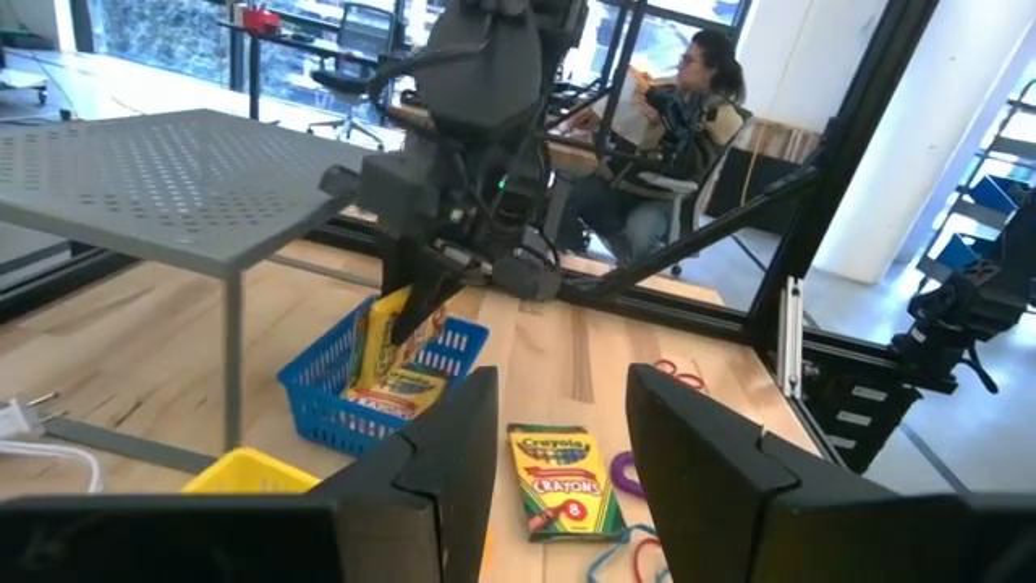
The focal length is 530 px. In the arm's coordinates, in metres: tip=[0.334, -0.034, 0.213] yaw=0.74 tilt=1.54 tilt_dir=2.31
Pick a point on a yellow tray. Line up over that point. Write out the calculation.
Yellow tray: pixel (246, 472)
Where the gripper would land: below the image
Error right in the image ≈ -0.125 m
Error up in the image ≈ 0.130 m
Image right, in the arm's axes = (cos(yaw), sin(yaw)) = (cos(0.74), sin(0.74)) = (0.738, 0.674)
Image up, in the arm's axes = (-sin(yaw), cos(yaw)) = (-0.674, 0.738)
Move = error right × image right + error up × image up = -0.125 × (0.738, 0.674) + 0.130 × (-0.674, 0.738) = (-0.180, 0.012) m
Target = tip + move = (0.334, -0.034) + (-0.180, 0.012) = (0.154, -0.022) m
Distance to move = √((-0.180)² + 0.012²) = 0.180 m
Already lined up (within 0.02 m)? 0.180 ≥ 0.02, so no
